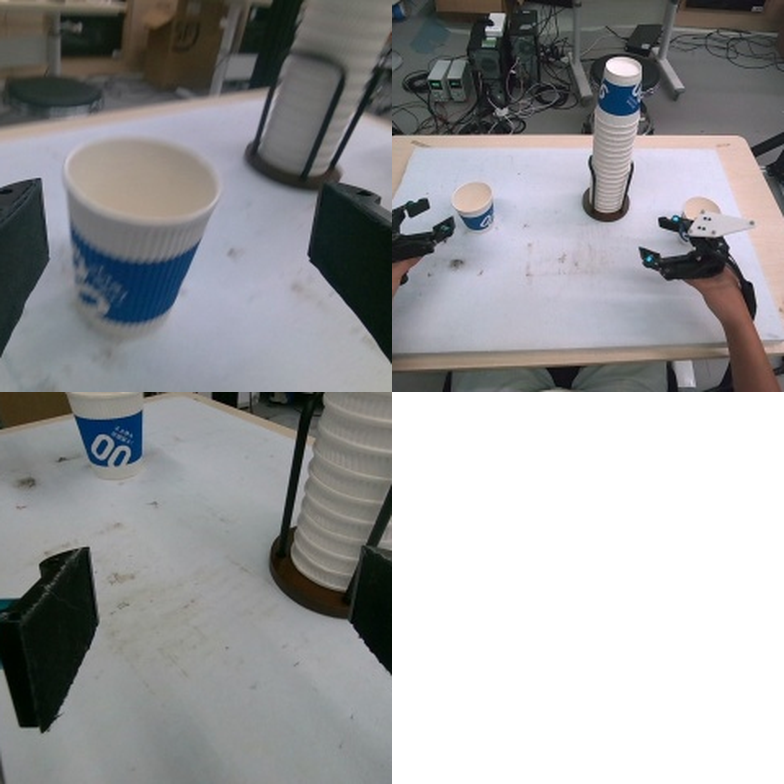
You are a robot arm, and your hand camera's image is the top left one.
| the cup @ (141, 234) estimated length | 101 millimetres |
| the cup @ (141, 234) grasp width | 65 millimetres |
